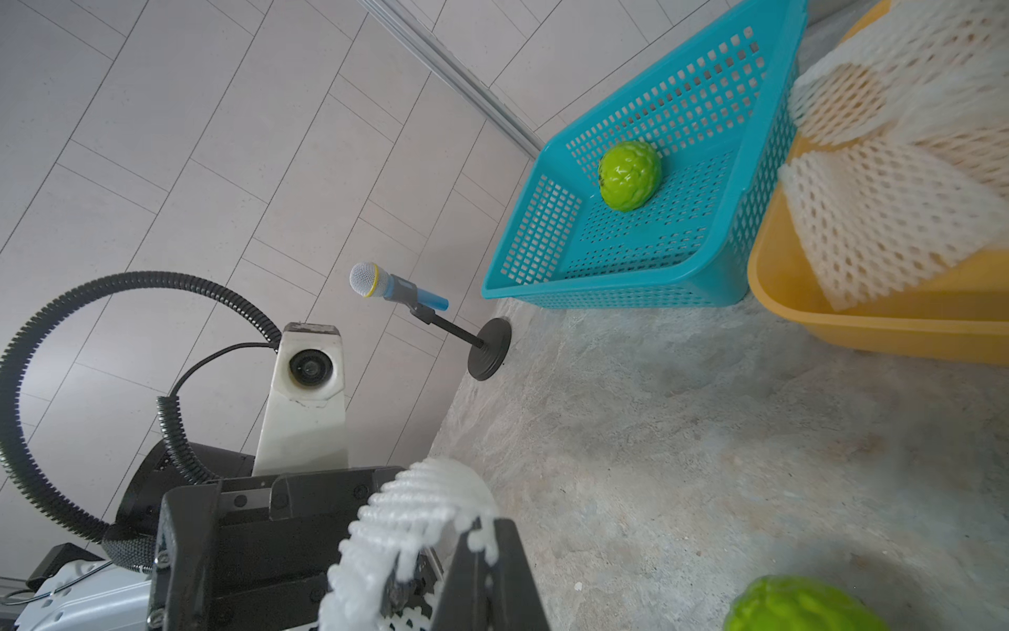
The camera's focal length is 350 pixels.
Prompt: Does a 2 inches opening suffice to grasp the bright green bumpy custard apple located at (628, 165) across its width? (yes/no)
Response: No

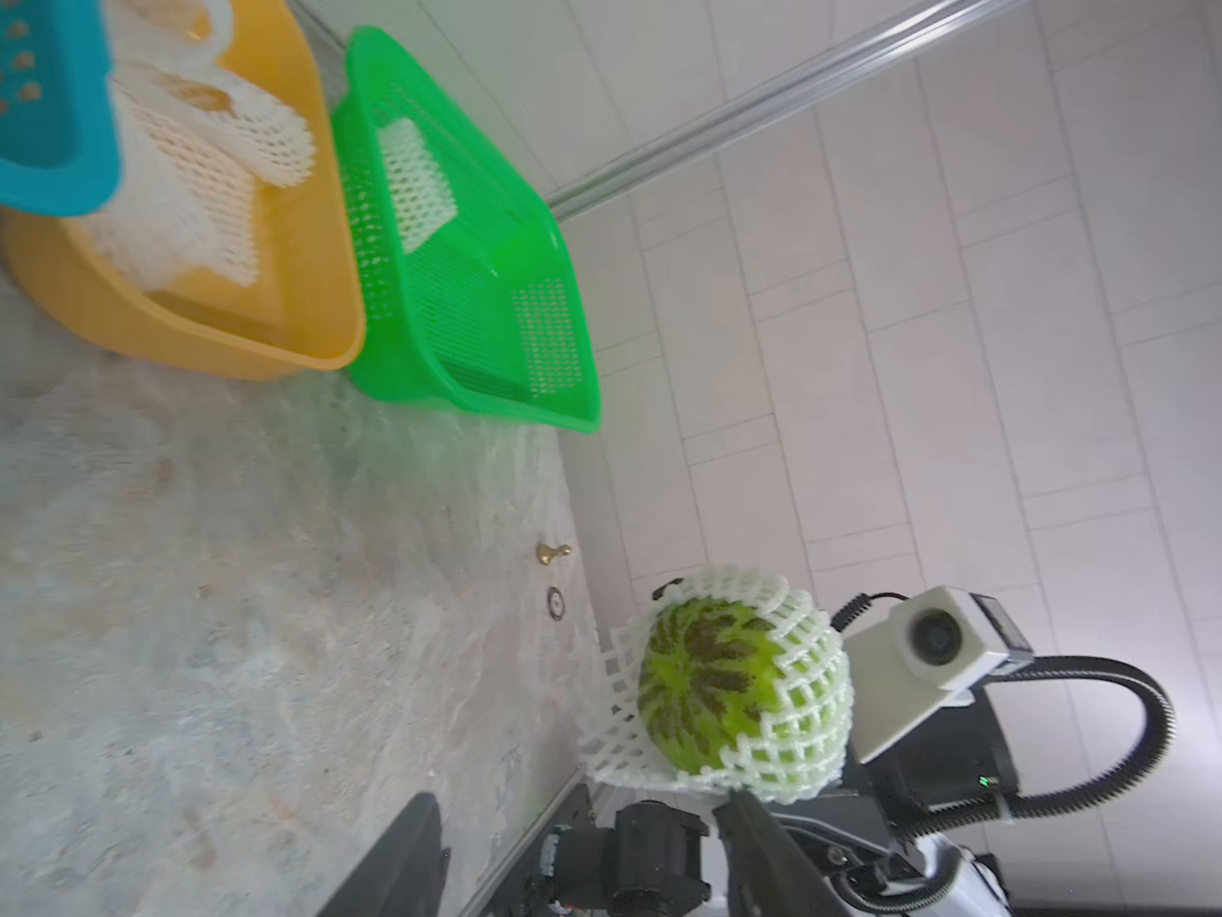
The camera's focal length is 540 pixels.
Prompt: Does a 3 inches opening suffice to grasp the bumpy green custard apple across its width? (yes/no)
Response: Yes

